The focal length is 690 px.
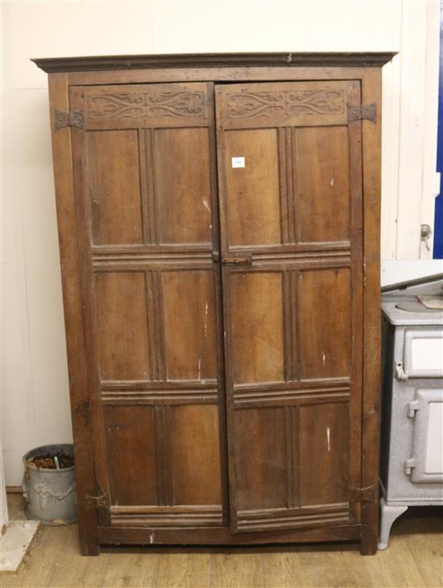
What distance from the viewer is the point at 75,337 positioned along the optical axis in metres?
2.65

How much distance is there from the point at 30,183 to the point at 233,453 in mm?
1524

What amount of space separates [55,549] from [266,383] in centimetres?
116

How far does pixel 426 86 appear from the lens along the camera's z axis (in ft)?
9.95

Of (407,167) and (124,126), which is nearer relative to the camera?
(124,126)

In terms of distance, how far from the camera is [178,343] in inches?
104

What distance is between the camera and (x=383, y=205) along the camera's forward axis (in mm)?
3123

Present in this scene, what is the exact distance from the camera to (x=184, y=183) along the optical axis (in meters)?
2.54

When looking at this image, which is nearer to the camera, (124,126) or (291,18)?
(124,126)

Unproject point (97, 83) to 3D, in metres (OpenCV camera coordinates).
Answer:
(-0.45, -0.75, 2.49)

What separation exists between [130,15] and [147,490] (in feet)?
6.60

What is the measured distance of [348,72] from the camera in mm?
2480

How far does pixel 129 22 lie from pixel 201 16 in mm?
317

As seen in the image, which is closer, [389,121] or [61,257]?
[61,257]

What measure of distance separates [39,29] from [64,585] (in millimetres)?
2320

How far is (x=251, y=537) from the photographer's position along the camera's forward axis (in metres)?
2.78

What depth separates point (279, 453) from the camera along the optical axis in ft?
8.95

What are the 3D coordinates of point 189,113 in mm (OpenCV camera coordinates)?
(-115, -648, 2498)

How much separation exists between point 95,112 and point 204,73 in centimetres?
42

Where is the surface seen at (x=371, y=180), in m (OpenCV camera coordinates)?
(0.55, -0.41, 2.54)

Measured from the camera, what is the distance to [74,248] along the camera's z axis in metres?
2.59
